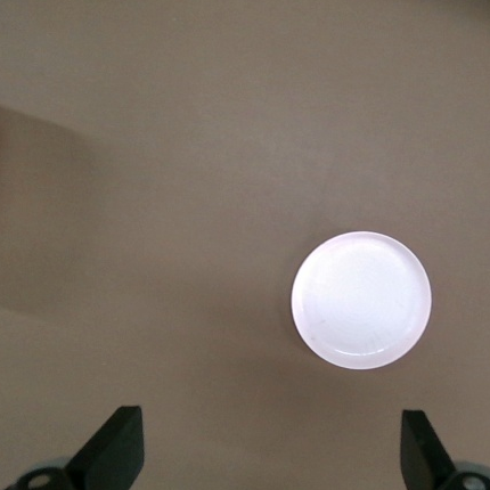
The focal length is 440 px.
Do you know how wide the plate at (361, 291) is in inches?
Answer:
about 7.3 inches
What's the camera's distance to the plate at (361, 291) in inches?
Answer:
about 23.5 inches
